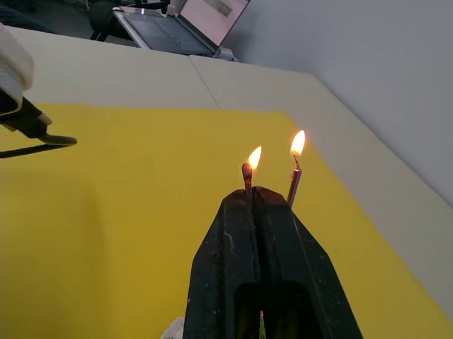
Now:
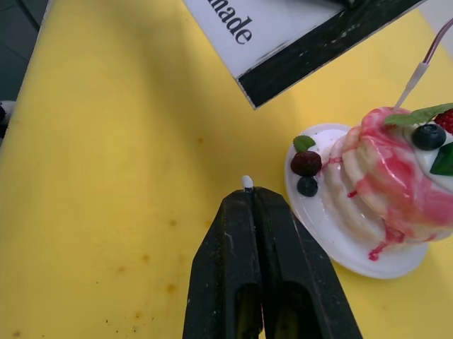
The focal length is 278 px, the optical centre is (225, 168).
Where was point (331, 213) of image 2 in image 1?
out of view
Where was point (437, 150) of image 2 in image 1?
out of view
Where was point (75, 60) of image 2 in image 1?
out of view
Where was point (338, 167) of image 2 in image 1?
out of view
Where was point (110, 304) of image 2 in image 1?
out of view
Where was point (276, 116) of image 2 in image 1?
[122, 300]
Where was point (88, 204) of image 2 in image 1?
out of view
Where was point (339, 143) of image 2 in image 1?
out of view
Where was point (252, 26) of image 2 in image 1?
out of view
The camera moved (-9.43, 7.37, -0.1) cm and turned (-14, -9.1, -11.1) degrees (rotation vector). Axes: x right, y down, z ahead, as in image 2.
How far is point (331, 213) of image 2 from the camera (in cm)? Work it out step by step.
Match in image 1: out of view, so can't triangulate
Estimated depth ≈ 18.3 cm
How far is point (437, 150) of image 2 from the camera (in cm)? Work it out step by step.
Match in image 1: out of view, so can't triangulate
Estimated depth ≈ 14.7 cm
